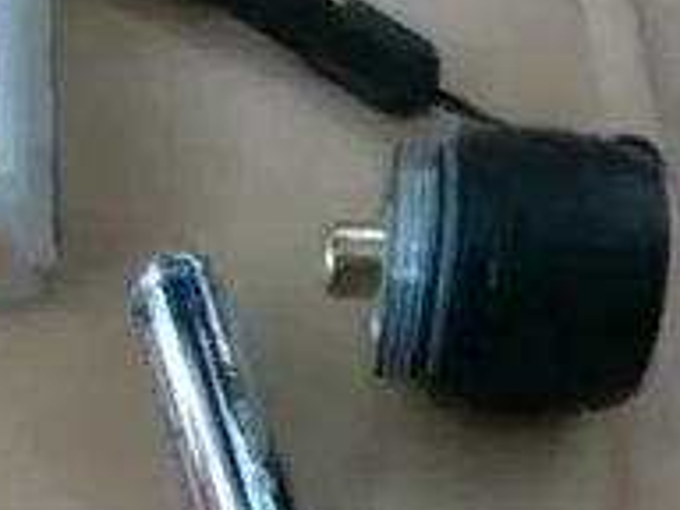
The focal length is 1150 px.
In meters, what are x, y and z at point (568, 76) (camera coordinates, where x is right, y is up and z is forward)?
(0.026, 0.020, 0.139)

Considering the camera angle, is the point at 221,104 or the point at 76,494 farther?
the point at 221,104

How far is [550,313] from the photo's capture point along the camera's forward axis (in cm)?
9.8

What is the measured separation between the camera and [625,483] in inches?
4.42

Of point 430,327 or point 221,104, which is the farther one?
point 221,104

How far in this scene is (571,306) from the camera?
98mm

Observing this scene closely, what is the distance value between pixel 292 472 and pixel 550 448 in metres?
0.03

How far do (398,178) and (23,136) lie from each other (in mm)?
39

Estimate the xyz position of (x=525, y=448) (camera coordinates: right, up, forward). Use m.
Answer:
(0.018, -0.019, 0.113)

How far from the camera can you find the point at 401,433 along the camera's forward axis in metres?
0.11

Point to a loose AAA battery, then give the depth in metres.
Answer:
(235, 465), 0.103 metres

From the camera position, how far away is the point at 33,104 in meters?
0.12

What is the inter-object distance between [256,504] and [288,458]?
1.0 centimetres

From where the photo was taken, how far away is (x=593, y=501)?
0.11 m

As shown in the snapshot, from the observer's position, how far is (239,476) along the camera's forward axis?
4.04 inches

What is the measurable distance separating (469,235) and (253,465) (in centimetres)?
2.8

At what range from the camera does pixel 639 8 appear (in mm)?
145

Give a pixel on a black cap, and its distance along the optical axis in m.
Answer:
(525, 267), 0.098 m
